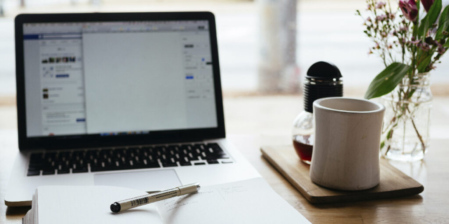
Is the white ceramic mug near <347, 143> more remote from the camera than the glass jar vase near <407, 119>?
No
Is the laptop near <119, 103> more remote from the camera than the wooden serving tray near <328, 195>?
Yes
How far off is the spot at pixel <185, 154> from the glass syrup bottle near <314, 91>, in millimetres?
199 mm
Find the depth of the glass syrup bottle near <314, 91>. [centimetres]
Roughly 86.0 cm.
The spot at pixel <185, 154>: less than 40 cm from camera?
No
